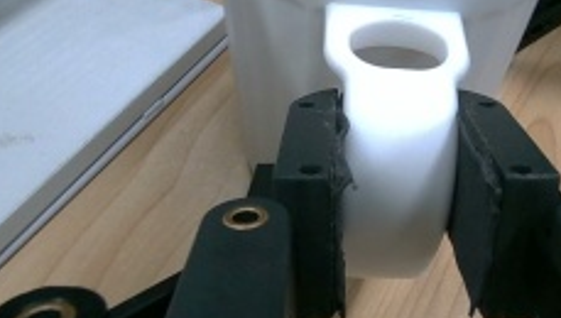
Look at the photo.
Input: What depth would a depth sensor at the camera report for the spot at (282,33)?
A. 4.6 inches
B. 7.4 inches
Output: A.
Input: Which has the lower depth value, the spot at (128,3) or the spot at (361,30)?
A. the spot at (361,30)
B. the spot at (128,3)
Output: A.
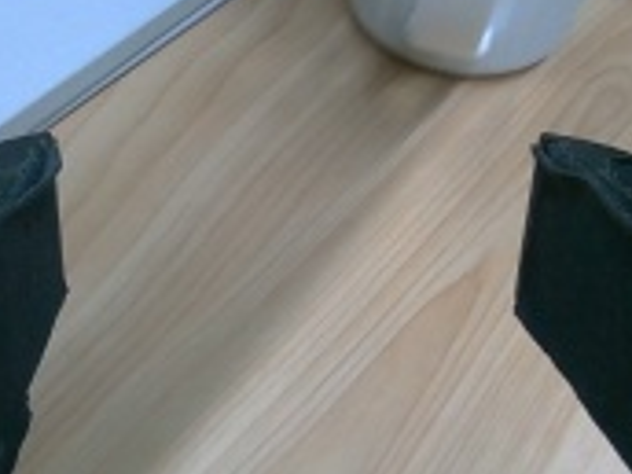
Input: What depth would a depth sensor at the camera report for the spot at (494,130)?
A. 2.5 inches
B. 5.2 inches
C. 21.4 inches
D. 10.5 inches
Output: D.
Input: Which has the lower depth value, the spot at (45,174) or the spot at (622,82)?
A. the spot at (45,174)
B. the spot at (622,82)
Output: A.
